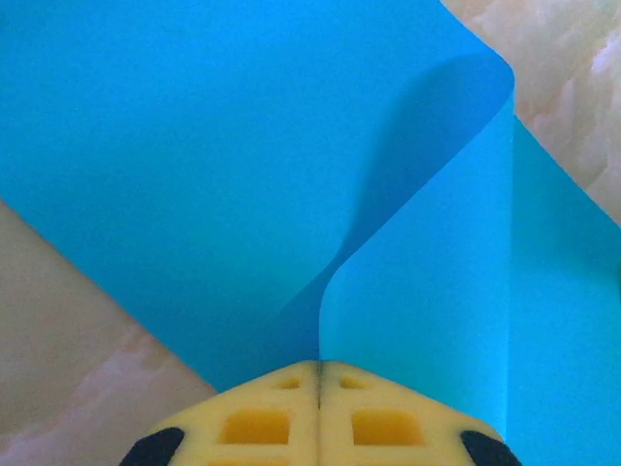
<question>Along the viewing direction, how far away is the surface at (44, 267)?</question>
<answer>77 millimetres</answer>
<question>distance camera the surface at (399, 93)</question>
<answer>102 millimetres</answer>
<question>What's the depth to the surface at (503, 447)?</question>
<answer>61 millimetres</answer>
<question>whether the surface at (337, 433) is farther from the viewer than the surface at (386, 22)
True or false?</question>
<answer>false</answer>
